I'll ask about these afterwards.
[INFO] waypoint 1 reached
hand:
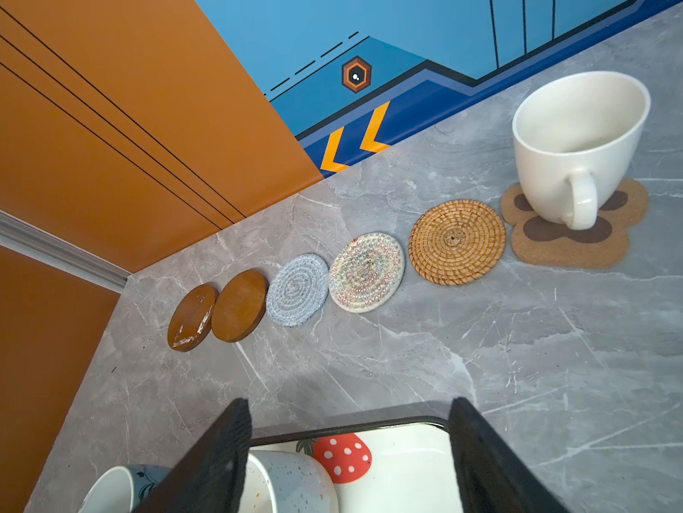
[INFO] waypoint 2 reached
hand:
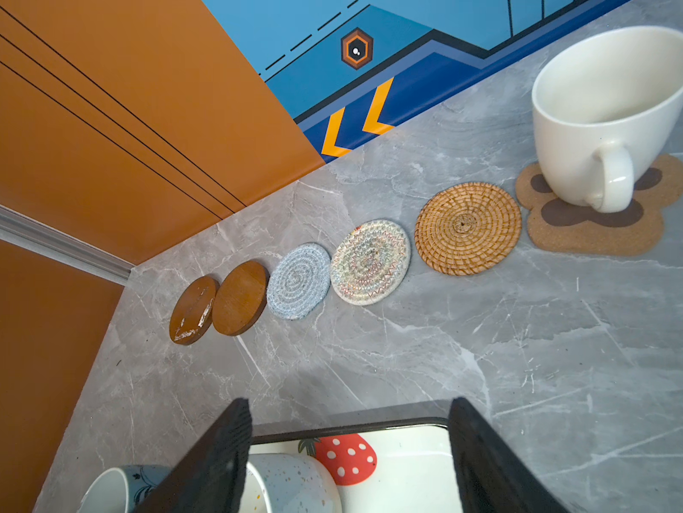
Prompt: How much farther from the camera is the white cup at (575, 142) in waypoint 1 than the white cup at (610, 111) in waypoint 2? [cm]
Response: 3.4 cm.

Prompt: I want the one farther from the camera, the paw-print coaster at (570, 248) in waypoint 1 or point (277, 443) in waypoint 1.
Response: Point (277, 443) in waypoint 1.

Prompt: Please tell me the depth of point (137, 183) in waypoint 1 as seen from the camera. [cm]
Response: Approximately 55.9 cm.

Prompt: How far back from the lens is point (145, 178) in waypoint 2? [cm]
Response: Approximately 55.3 cm.

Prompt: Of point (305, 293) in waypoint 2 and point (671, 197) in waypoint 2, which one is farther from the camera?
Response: Point (305, 293) in waypoint 2.

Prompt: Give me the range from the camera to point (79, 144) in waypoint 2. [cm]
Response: Approximately 49.0 cm.

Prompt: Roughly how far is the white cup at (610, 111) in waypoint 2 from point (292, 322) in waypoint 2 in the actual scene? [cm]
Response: Approximately 37.5 cm.

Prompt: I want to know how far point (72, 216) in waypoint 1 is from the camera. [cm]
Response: Approximately 62.0 cm.

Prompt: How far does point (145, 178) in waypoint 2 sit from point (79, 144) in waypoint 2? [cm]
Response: Approximately 9.9 cm.

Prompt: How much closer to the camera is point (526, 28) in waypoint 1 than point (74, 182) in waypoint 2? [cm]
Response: 18.3 cm.

